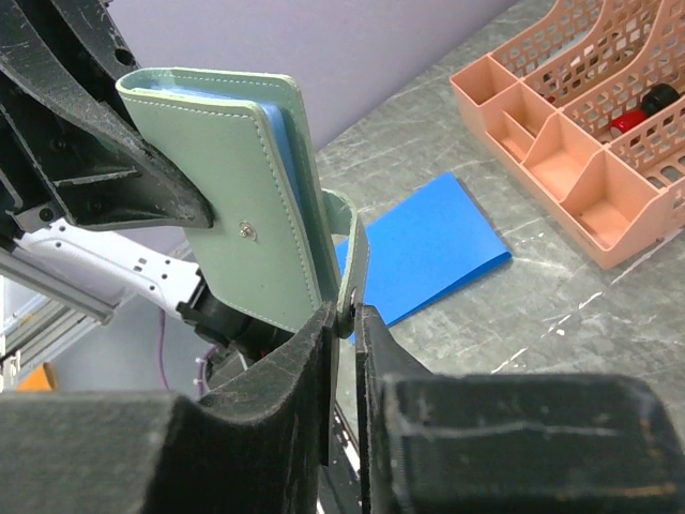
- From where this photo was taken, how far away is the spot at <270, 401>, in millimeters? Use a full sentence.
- The spot at <270, 401> has a depth from the camera of 73 mm.
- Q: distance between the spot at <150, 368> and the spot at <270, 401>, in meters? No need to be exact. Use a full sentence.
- distance from the spot at <150, 368> to the spot at <270, 401> is roughly 0.74 m
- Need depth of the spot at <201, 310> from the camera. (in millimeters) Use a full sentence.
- The distance between the lens and the spot at <201, 310> is 540 mm.
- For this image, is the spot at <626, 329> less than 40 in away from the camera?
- Yes.
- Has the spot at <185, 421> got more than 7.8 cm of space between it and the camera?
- No.
